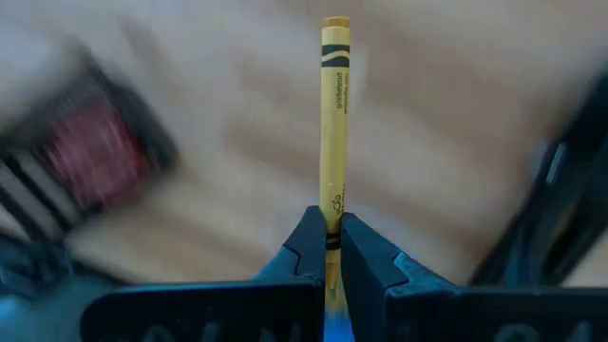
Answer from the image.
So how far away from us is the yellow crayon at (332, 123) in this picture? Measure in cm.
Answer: 9.3
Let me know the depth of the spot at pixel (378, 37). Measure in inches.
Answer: 10.7
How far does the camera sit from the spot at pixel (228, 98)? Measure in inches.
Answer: 11.5
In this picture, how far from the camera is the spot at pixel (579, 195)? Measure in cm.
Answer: 28.3
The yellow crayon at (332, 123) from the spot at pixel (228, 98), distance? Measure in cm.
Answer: 22.2
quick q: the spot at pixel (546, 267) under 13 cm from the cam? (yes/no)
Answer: No.
